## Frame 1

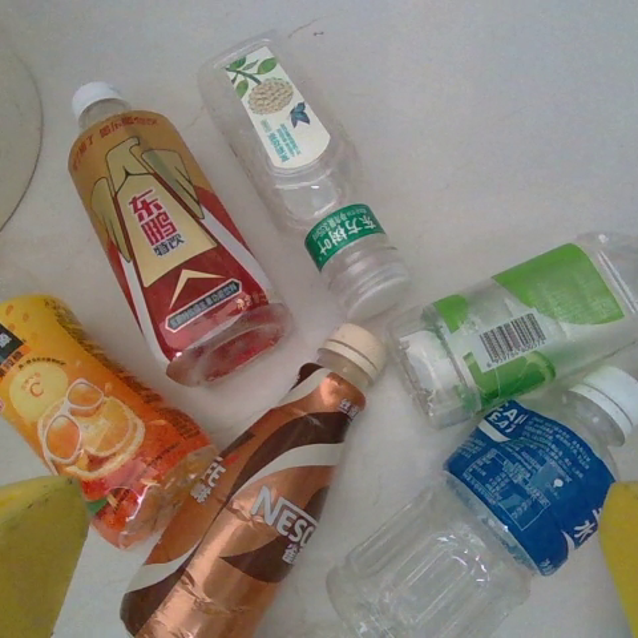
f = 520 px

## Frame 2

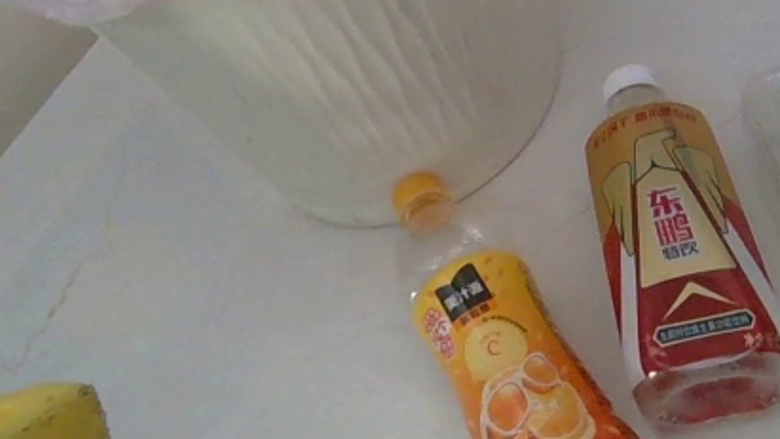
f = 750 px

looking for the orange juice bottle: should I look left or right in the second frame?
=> Right.
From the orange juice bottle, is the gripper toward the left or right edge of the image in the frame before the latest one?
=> Right.
